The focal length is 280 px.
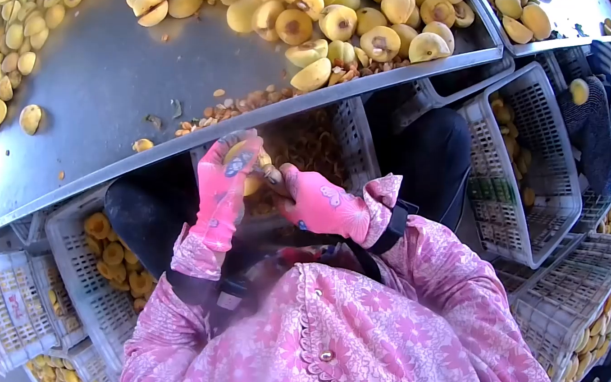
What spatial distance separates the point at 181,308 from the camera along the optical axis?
0.28 m

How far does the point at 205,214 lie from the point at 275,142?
0.47 metres

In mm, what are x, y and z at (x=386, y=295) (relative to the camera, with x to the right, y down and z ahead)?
(95, 118, 292)

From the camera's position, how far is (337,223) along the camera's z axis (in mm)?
317

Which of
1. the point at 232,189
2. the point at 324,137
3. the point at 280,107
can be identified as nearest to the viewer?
the point at 232,189

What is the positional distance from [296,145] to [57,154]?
23.79 inches

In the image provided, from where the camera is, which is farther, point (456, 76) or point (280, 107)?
point (456, 76)

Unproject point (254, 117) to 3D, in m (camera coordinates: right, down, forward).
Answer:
(-0.069, -0.100, 0.365)

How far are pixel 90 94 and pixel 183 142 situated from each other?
29.6 centimetres

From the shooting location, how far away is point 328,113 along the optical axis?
0.79m

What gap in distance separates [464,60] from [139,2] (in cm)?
59.3

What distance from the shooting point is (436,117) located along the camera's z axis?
414 millimetres

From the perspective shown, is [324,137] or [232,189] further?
[324,137]

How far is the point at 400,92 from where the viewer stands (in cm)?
74.1

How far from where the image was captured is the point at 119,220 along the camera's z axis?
1.166 ft

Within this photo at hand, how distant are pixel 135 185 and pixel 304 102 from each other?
0.966ft

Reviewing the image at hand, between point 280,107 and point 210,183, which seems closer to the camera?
point 210,183

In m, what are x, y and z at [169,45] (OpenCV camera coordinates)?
(-0.246, -0.270, 0.416)

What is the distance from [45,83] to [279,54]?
23.67 inches

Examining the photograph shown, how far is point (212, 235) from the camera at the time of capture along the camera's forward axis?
0.29m

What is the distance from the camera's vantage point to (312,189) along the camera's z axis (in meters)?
0.32

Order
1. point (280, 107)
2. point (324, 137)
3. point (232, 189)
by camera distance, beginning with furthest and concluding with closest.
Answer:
point (324, 137), point (280, 107), point (232, 189)

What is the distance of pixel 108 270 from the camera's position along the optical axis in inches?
26.87
